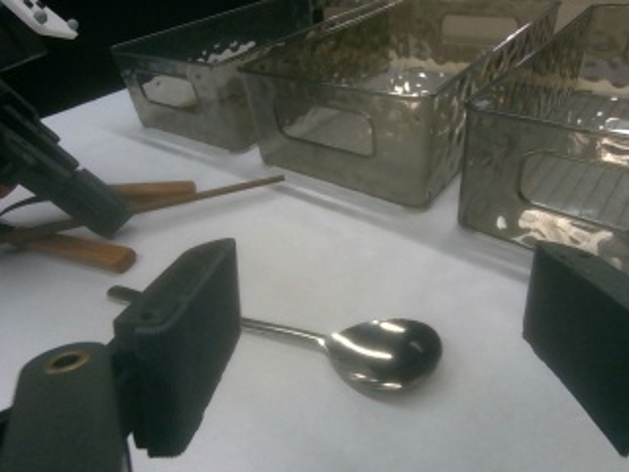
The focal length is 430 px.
depth of the point at (175,183)
(Unit: mm)

Roughly 321 millimetres.

Give the depth of the point at (455,317) relative to the camera. (Unit: mm)

Roughly 205 millimetres.

Please identify which of the point at (352,225) and the point at (240,195) is nearest the camera.

The point at (352,225).

the camera and the point at (232,79) more than 200 millimetres apart? Reply YES or NO.

YES.

